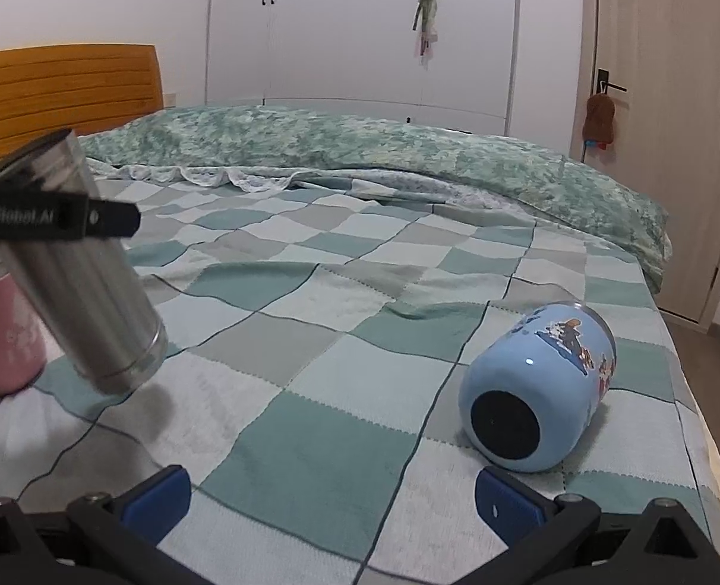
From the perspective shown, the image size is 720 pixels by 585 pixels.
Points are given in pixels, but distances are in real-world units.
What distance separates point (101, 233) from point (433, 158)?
838mm

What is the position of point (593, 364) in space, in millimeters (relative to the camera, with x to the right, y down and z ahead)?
(145, 39, 243)

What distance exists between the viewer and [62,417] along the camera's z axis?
0.249m

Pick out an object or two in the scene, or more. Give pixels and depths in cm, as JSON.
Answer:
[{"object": "steel cup", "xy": [90, 293], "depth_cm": 17.4}, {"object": "blue cup", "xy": [535, 388], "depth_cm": 22.3}, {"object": "checked blanket", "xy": [333, 352], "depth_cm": 36.2}, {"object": "green pillow roll", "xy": [392, 150], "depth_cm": 95.1}, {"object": "wooden headboard", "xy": [6, 103], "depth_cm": 121.4}]

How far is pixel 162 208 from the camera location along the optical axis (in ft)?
2.714

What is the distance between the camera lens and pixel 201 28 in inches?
87.95

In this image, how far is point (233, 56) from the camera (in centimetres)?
228.4

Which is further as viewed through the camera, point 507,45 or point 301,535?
point 507,45

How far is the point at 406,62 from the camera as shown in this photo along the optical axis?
1951mm

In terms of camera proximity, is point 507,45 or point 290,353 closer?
point 290,353

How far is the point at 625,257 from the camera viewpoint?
0.664 meters

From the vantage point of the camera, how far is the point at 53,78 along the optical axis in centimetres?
139.9

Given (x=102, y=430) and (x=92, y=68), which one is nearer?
(x=102, y=430)

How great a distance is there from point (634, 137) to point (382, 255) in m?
1.740

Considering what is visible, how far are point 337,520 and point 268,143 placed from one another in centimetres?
107.2

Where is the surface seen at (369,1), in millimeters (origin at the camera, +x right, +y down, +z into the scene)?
(68, -1498, 1894)

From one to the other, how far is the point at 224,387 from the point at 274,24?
2.445 meters

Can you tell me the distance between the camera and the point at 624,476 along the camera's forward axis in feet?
0.734
